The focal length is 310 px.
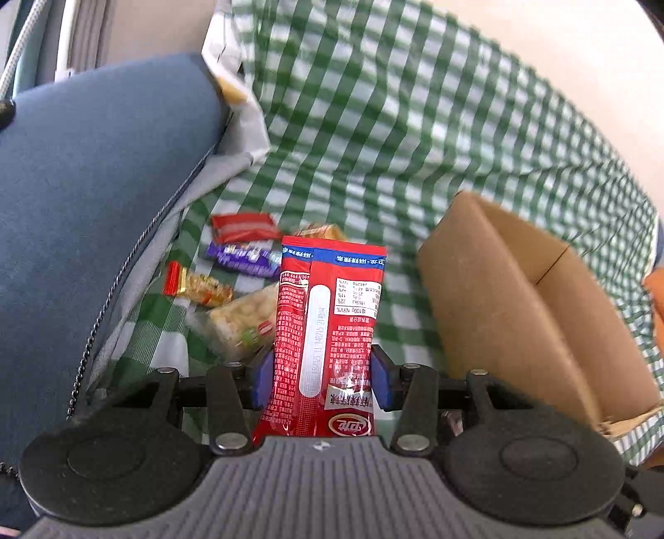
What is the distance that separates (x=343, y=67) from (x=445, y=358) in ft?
1.599

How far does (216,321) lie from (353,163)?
443 mm

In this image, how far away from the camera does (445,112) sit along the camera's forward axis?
21.13 inches

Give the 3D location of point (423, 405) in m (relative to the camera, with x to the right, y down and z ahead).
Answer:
(0.026, 0.034, 0.073)

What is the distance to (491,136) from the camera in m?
0.564

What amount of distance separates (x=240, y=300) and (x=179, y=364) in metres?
0.076

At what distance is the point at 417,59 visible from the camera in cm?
48.2

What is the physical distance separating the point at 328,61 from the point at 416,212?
0.327 m

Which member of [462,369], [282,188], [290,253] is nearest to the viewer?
[290,253]

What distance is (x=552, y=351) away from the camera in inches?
7.34

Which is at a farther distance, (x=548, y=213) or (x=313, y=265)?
(x=548, y=213)

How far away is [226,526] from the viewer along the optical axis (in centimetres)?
3.7

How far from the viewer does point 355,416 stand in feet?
0.433

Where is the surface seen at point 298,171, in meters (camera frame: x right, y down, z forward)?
(-0.044, -0.180, 0.504)

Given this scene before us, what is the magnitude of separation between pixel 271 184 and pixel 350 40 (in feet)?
1.046

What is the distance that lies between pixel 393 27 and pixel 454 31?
0.466 feet

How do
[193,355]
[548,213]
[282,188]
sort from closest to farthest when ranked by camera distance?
[193,355] → [282,188] → [548,213]

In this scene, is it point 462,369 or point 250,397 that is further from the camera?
point 462,369

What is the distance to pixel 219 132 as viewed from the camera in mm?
427

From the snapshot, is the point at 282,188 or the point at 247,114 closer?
the point at 247,114

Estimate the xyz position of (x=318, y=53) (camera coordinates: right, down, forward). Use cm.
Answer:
(-1.0, -39.1, 43.6)

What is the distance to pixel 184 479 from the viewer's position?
46mm

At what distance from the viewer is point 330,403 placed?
0.439ft
